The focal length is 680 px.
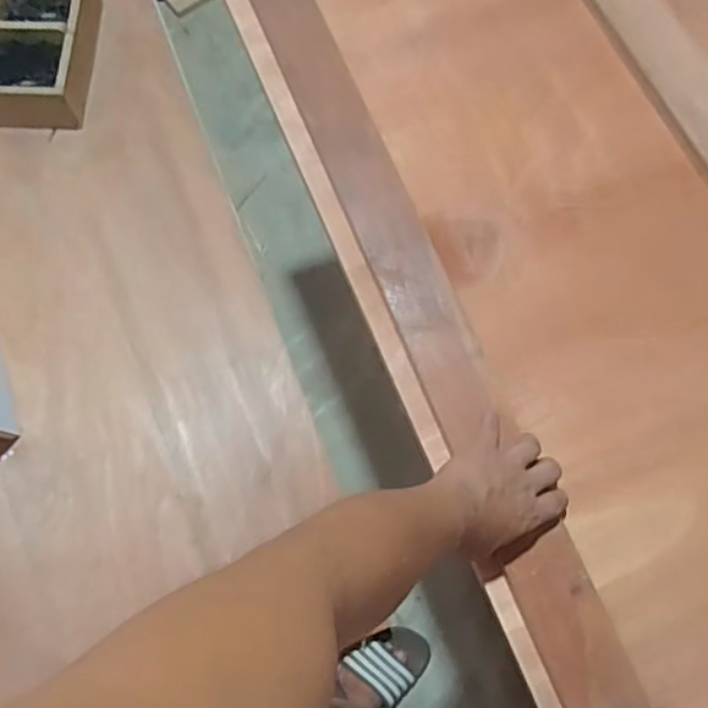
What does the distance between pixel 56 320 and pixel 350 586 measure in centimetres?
118.3

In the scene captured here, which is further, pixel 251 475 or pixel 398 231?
pixel 251 475

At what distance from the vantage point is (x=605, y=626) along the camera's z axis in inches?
24.80

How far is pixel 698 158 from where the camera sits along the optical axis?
2.614 feet

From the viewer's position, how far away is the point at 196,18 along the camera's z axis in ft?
5.788

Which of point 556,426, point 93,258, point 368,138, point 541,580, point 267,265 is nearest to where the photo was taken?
point 541,580

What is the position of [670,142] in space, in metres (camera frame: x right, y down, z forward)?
(0.368, -0.245, 0.803)

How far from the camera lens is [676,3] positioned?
88.8 centimetres

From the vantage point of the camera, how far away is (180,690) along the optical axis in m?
0.235

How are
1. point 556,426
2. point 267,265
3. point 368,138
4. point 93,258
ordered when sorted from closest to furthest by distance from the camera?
1. point 556,426
2. point 368,138
3. point 93,258
4. point 267,265

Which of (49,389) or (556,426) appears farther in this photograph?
(49,389)

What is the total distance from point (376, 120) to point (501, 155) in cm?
15.3

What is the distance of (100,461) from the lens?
1.285m

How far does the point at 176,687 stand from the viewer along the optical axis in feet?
0.775

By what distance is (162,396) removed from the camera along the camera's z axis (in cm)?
132.1

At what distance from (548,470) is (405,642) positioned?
758 millimetres

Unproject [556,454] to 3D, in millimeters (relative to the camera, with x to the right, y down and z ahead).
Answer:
(207, 102, 697)

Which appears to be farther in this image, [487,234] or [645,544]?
[487,234]

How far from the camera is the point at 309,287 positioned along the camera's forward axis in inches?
62.02

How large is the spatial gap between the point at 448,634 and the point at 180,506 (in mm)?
560

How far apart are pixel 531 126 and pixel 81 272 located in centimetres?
97.3

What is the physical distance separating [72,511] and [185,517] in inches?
8.52

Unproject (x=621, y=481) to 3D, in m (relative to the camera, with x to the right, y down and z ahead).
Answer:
(0.269, 0.128, 0.690)
